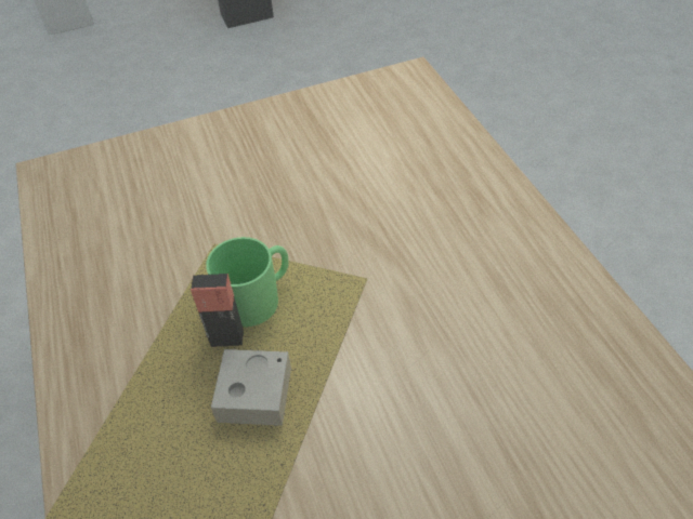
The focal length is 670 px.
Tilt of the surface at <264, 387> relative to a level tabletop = 0 deg
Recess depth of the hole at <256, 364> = 0.4 cm
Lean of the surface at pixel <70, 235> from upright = 90 deg
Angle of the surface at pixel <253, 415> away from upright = 0 deg
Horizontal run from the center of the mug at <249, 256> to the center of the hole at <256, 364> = 12.8 cm
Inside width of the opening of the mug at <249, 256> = 8.0 cm
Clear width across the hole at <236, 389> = 2.1 cm
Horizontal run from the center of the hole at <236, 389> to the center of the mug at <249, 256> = 16.1 cm
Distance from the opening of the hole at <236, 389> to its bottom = 1.0 cm
